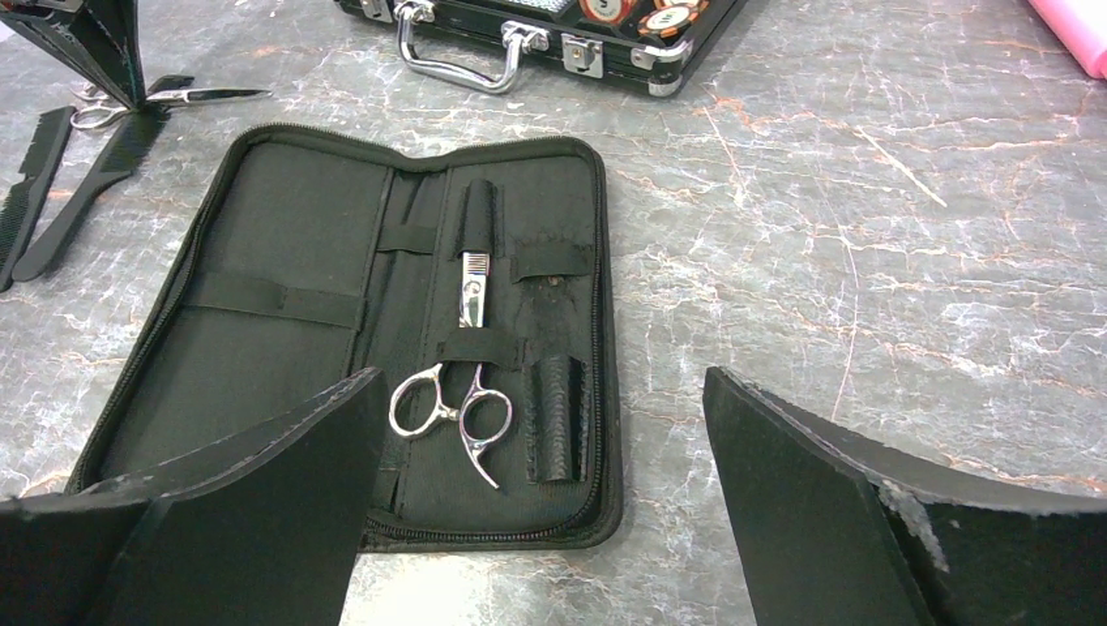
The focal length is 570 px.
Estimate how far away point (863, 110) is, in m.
0.33
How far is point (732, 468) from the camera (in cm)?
12.7
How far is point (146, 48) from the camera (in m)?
0.47
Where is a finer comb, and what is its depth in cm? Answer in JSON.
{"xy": [43, 159], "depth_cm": 39.6}
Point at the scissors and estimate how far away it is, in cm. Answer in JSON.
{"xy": [474, 260], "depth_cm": 28.4}
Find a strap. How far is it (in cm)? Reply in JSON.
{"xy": [229, 292], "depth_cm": 26.1}
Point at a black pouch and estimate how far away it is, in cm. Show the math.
Pixel: (310, 296)
Edge pixels: (144, 329), (614, 351)
Size in the image = sqrt((614 - 144)^2 + (351 - 329)^2) = 471 px
Real size: about 20.7 cm
Depth = focal length * real size / size in the image = 570 * 20.7 / 471 = 25.1 cm
